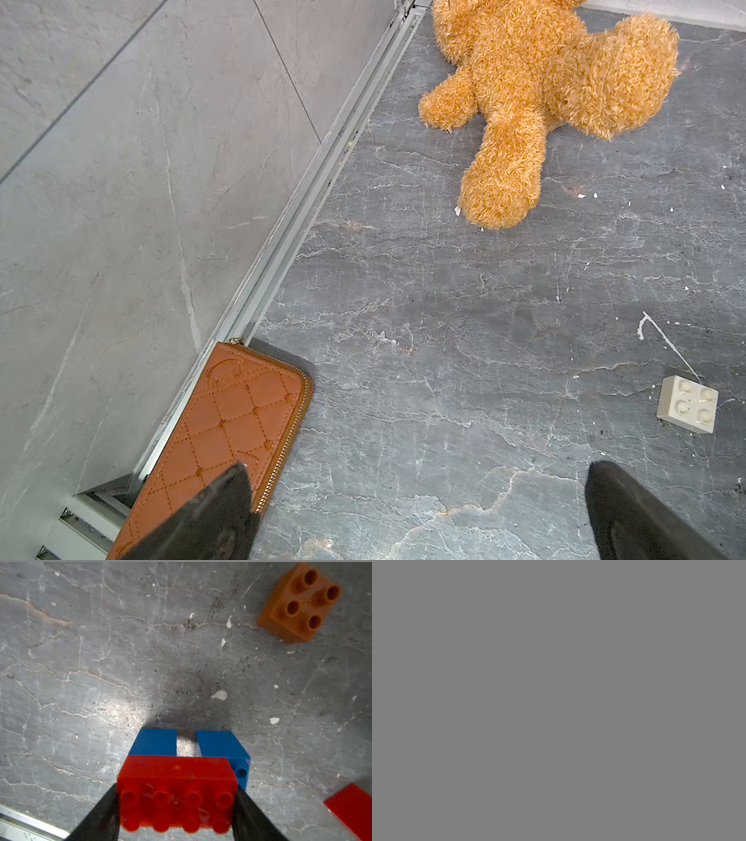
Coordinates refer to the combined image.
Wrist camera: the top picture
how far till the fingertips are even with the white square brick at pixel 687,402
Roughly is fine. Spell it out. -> fourteen centimetres
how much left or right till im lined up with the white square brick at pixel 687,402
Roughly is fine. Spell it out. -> twenty-one centimetres right
